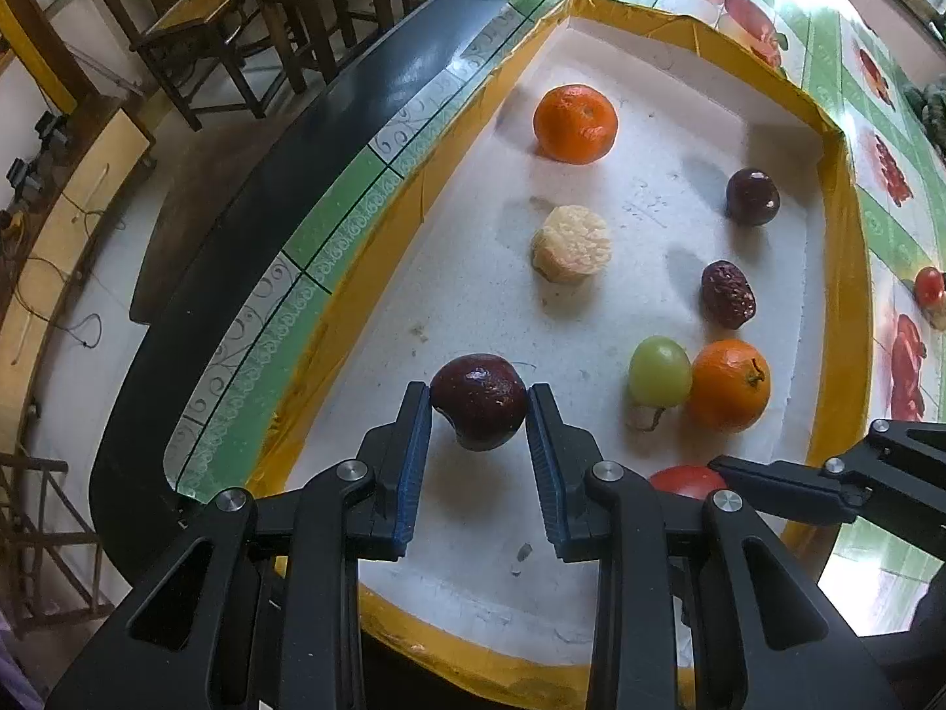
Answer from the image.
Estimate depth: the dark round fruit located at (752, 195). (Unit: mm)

155 mm

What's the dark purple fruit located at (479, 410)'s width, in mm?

25 mm

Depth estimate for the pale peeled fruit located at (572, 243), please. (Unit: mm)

149 mm

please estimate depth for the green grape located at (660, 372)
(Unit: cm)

13.0 cm

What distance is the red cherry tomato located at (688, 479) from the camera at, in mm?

104 mm

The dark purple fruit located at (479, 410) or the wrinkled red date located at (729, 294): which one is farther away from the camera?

the wrinkled red date

